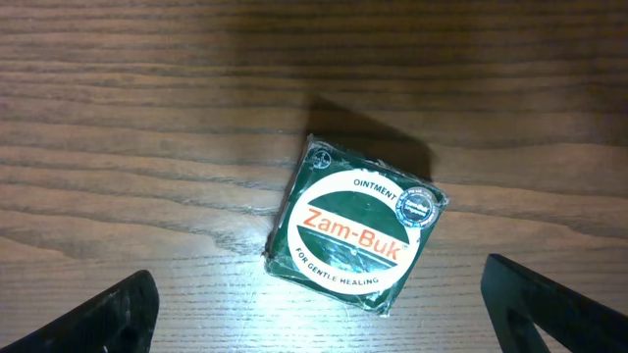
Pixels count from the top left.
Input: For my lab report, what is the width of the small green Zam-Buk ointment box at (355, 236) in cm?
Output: 6.0 cm
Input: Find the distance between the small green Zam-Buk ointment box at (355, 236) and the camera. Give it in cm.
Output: 13.6 cm
